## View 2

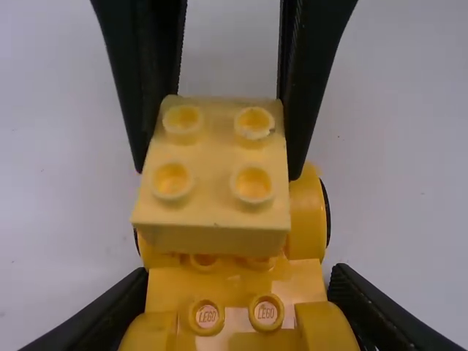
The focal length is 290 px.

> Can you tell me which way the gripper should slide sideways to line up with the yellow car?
right
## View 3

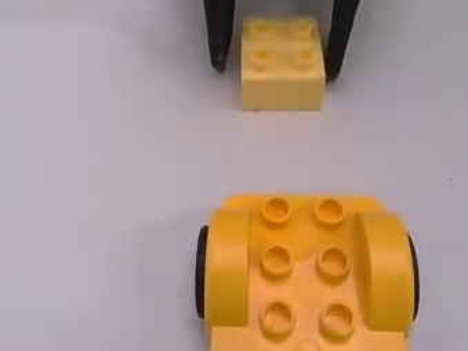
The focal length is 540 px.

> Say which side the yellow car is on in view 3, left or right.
right
